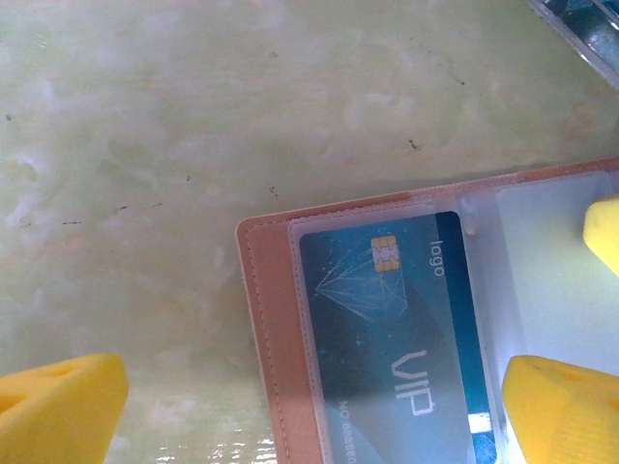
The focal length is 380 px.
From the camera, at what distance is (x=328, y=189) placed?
0.436ft

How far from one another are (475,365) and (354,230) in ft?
0.203

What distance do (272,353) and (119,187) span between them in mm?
76

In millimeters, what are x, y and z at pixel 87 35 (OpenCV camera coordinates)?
(-75, -67, 128)

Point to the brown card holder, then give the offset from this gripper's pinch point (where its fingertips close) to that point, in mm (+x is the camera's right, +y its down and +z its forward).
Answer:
[263,319], offset (-17, 0, 34)

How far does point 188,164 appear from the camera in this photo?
12.9cm

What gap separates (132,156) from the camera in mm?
127

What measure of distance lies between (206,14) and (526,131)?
0.405 feet

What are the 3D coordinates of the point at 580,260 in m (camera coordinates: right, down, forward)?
(0.097, 0.010, 0.135)

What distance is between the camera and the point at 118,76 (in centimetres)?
12.8

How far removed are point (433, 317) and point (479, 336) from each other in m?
0.018

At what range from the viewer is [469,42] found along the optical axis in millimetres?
140

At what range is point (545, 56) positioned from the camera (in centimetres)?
14.2

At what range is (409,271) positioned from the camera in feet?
0.419

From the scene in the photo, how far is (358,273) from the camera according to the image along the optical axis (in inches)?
5.00
